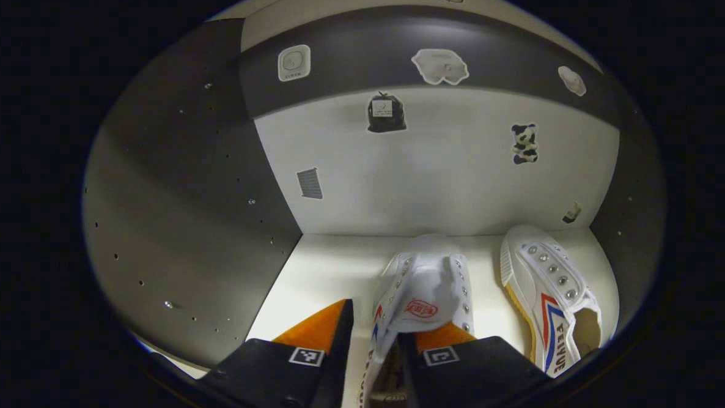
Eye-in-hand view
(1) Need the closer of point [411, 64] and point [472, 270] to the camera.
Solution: point [411, 64]
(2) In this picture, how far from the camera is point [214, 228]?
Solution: 14.1 centimeters
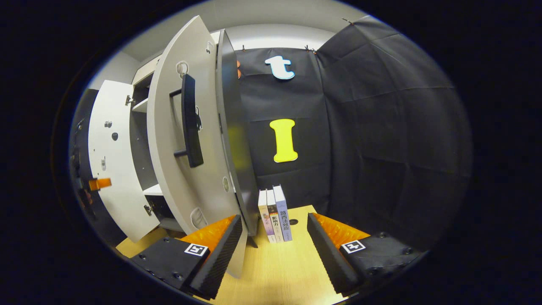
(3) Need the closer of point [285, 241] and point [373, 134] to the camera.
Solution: point [285, 241]
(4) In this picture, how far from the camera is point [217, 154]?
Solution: 30.8 centimeters
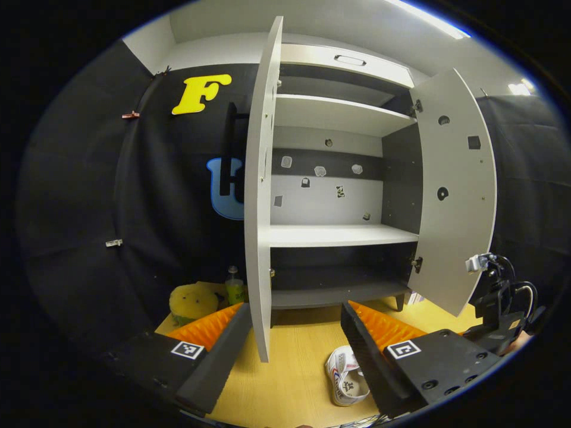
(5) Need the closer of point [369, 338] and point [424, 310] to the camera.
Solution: point [369, 338]
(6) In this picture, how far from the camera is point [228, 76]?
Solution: 71.8 centimeters
